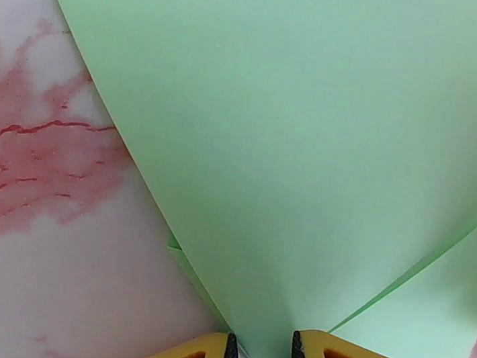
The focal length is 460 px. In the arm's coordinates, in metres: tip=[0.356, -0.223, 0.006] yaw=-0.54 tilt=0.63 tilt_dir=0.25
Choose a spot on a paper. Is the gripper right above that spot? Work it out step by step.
Paper: at (281, 18)
Spot straight below the gripper: (233, 330)
Gap right in the picture ≈ 0.010 m
Gap up in the picture ≈ 0.068 m
Picture right, in the arm's axes = (cos(yaw), sin(yaw)) = (cos(-0.54), sin(-0.54)) = (0.858, -0.514)
Picture up, in the arm's axes = (-sin(yaw), cos(yaw)) = (0.514, 0.858)
Move = gap right × picture right + gap up × picture up = 0.010 × (0.858, -0.514) + 0.068 × (0.514, 0.858) = (0.044, 0.053) m
New position = tip + move = (0.356, -0.223) + (0.044, 0.053) = (0.400, -0.170) m
Length of the move = √(0.044² + 0.053²) = 0.069 m
Lined up (within 0.02 m)? 0.069 ≥ 0.02, so no
